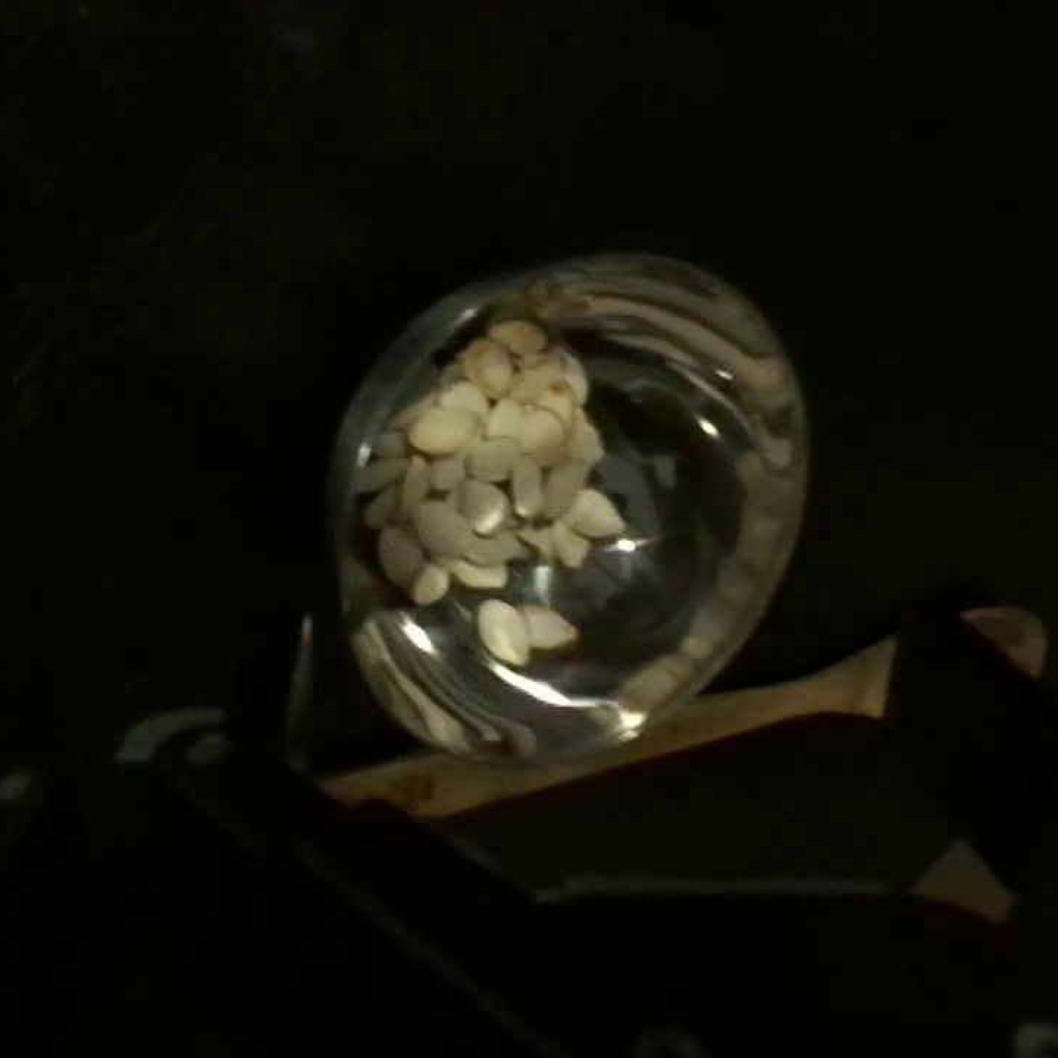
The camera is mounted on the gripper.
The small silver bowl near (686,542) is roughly 114 millimetres across.
